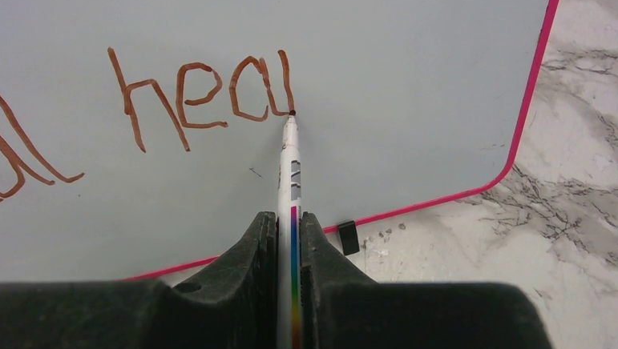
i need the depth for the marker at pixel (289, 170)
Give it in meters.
Depth: 0.159 meters.
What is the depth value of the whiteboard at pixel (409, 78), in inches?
Close to 7.5 inches.
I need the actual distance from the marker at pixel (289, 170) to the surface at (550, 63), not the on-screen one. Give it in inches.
Around 12.6 inches, point to point.
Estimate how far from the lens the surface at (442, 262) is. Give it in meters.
Close to 0.281 meters.
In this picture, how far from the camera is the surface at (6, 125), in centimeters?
17.1 centimeters, roughly.
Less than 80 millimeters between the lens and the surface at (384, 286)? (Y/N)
Y
